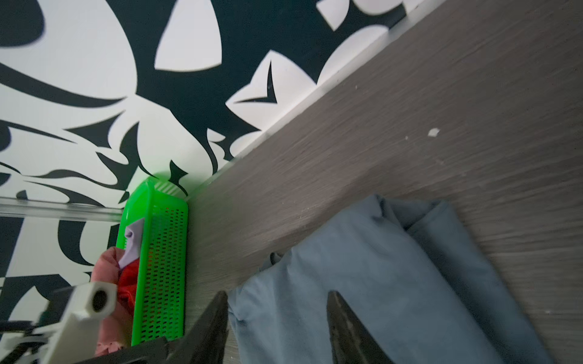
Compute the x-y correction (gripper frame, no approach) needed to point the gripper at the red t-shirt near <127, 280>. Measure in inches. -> To line the gripper up with the red t-shirt near <127, 280> in its own frame, it should move 10.7 inches left and 8.9 inches down.
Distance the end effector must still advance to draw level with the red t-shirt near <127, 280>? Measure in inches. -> Along where the gripper points, the separation between its tips and the red t-shirt near <127, 280> is 7.7 inches.
